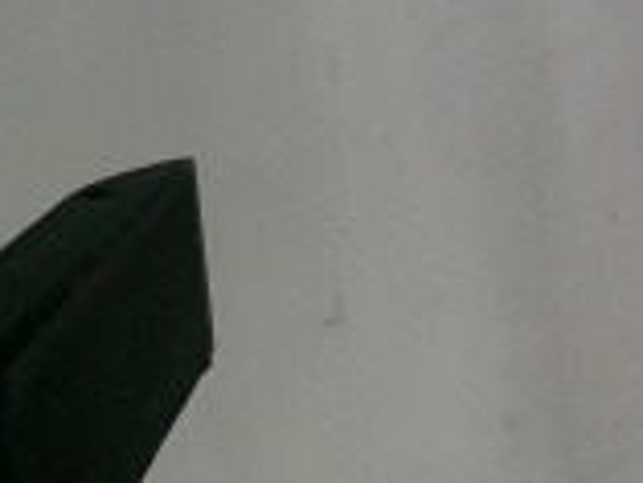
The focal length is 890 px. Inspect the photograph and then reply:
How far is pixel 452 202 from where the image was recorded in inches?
8.93

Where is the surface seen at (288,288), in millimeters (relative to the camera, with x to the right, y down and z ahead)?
(-7, 12, 237)

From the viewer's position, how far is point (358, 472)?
0.791 ft

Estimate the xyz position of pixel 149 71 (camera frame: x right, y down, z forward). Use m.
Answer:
(-0.042, -0.043, 0.234)

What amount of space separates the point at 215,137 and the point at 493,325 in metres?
0.086

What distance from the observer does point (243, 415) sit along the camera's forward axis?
0.799ft

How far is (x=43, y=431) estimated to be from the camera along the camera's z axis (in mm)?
74

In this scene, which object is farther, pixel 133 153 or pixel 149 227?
pixel 133 153

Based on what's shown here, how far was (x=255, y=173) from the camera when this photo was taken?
0.234 metres

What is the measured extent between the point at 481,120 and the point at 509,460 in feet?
0.292

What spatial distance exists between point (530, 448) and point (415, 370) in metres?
0.036

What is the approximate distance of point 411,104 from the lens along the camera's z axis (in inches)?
8.84

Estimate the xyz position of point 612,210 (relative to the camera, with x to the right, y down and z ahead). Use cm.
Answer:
(7.4, -0.7, 22.1)

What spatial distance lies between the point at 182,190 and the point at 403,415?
0.505ft

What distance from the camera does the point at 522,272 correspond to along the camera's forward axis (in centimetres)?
22.7

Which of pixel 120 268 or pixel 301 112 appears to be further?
pixel 301 112

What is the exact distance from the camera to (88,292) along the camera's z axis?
7.9 centimetres

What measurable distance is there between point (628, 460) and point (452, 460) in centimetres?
4.6

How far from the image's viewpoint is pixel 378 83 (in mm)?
225
